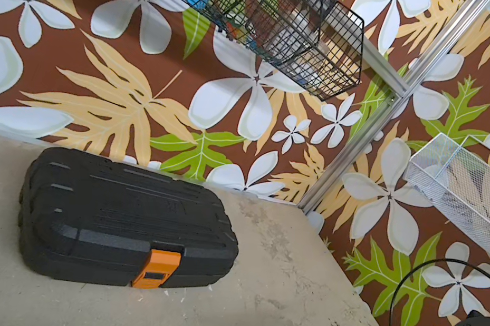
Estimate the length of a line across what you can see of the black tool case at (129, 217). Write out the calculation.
Actual size ≈ 13.7 cm
Endpoints: (120, 285), (136, 167)
Apparent size = √((136 − 120)² + (285 − 167)²) = 119 px
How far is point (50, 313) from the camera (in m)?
0.32
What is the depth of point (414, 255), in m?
0.78
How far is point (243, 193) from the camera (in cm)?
79.4
